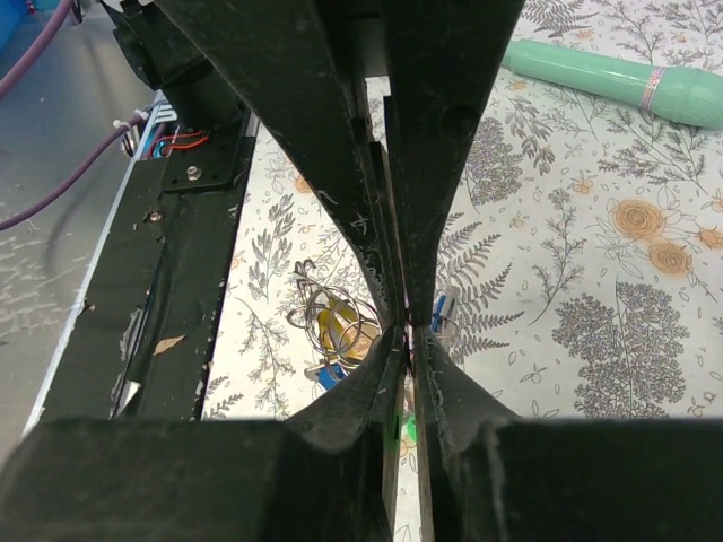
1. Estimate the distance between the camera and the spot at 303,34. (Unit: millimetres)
77 mm
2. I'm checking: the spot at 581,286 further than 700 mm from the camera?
no
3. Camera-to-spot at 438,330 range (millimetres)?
352 mm
